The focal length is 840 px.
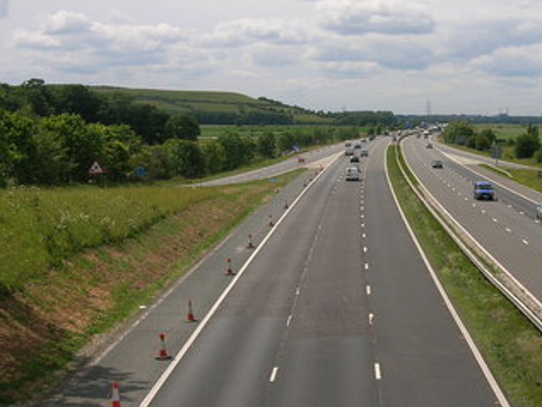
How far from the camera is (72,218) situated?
37.8 metres

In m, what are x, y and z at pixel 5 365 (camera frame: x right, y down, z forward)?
(-6.99, 4.28, 23.11)

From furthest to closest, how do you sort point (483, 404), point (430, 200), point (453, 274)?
1. point (430, 200)
2. point (453, 274)
3. point (483, 404)

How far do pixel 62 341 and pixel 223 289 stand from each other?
9438 millimetres

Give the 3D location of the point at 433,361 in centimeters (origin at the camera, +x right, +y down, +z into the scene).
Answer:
(451, 439, 2316)

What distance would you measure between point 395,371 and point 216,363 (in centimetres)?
505

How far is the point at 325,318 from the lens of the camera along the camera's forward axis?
94.9 feet

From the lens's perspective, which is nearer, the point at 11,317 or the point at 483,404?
the point at 483,404

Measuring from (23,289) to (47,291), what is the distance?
3.57 ft

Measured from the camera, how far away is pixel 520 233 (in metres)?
50.6

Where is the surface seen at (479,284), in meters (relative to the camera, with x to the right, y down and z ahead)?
(8.56, 3.34, 34.00)

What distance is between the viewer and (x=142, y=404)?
66.9 ft

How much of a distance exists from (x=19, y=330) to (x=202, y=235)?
25028mm

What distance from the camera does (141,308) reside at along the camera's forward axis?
31.5 m

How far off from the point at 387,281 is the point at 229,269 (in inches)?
287

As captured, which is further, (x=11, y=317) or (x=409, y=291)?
(x=409, y=291)

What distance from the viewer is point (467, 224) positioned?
53.9m

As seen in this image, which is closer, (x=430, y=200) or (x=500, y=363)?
(x=500, y=363)

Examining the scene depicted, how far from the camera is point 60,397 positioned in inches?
839

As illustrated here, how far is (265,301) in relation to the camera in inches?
1262

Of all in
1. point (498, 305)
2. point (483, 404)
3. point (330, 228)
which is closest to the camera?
point (483, 404)

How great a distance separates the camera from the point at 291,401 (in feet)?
66.1

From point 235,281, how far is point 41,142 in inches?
1867
